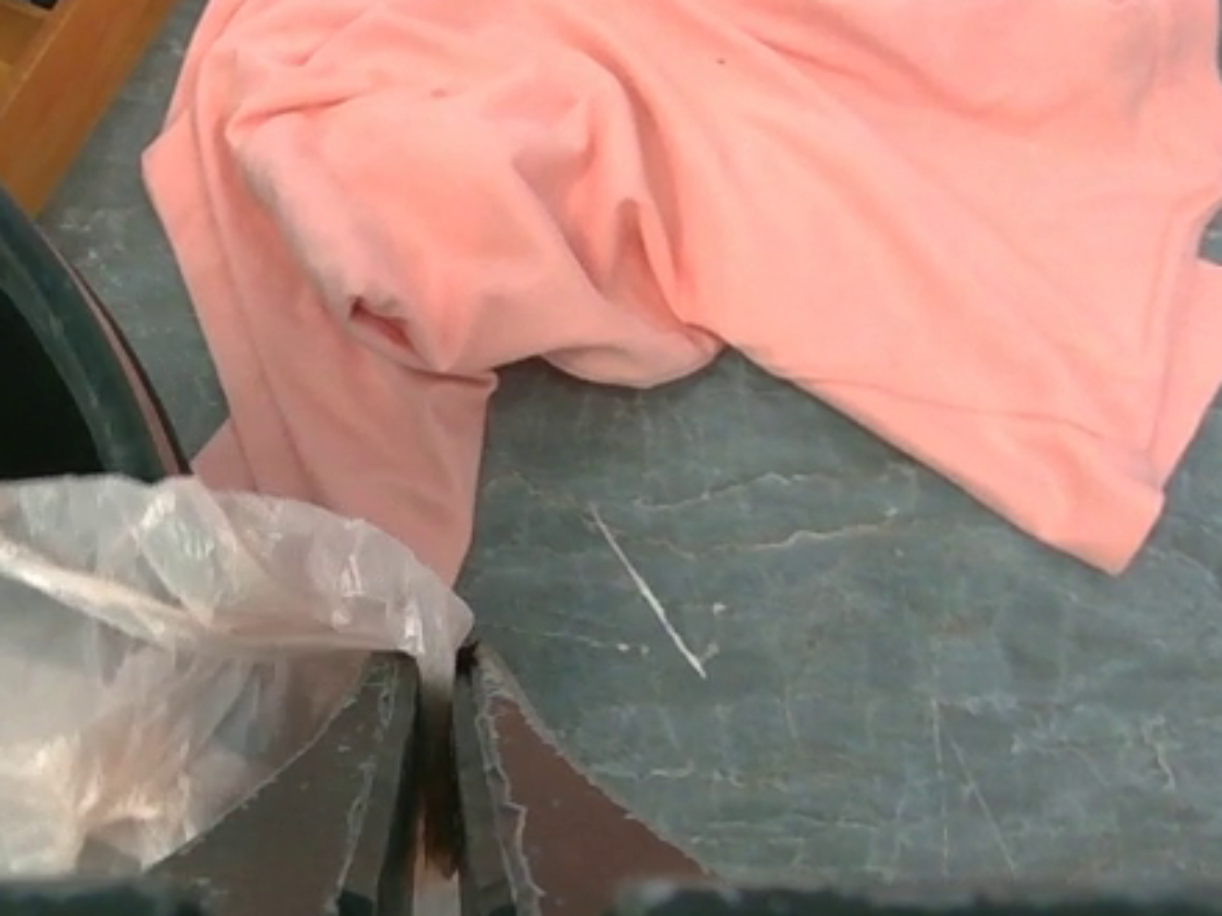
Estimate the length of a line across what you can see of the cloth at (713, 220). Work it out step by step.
Real span ≈ 37.5 cm
Edges: (162, 220), (1206, 220)
Span in pixels = 1206 − 162 = 1044 px
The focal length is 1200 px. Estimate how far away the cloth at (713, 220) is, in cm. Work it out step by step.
Depth = focal length × real span ÷ span in pixels = 1200 × 37.5 ÷ 1044 = 43.1 cm
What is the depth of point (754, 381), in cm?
42.3
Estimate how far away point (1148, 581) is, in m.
0.396
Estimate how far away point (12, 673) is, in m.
0.134
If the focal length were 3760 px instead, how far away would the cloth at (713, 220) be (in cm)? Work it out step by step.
Depth = focal length × real span ÷ span in pixels = 3760 × 37.5 ÷ 1044 = 135.1 cm
